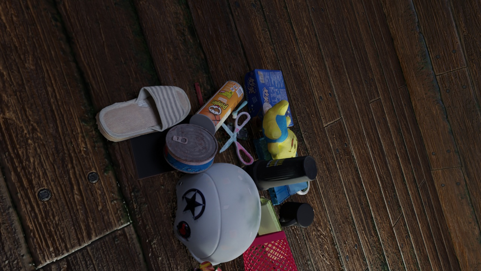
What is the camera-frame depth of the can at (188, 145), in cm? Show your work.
Opposite edges: (164, 148), (218, 148)
Real size across the view ≈ 13.5 cm
Apparent size = 218 - 164 = 54 px
Focal length ≈ 340 px
Depth = focal length * real size / apparent size = 340 * 13.5 / 54 = 85.0 cm
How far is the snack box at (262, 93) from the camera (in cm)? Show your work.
Opposite edges: (246, 72), (260, 130)
Real size across the view ≈ 20.6 cm
Apparent size = sqrt((260 - 246)^2 + (130 - 72)^2) = 60 px
Depth = focal length * real size / apparent size = 340 * 20.6 / 60 = 116.7 cm
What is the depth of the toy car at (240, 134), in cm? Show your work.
Opposite edges: (226, 125), (248, 132)
Real size across the view ≈ 7.2 cm
Apparent size = sqrt((248 - 226)^2 + (132 - 125)^2) = 23 px
Depth = focal length * real size / apparent size = 340 * 7.2 / 23 = 106.4 cm
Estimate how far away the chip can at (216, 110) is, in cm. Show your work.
Opposite edges: (236, 82), (201, 126)
Real size across the view ≈ 16.2 cm
Apparent size = sqrt((236 - 201)^2 + (126 - 82)^2) = 56 px
Depth = focal length * real size / apparent size = 340 * 16.2 / 56 = 98.4 cm
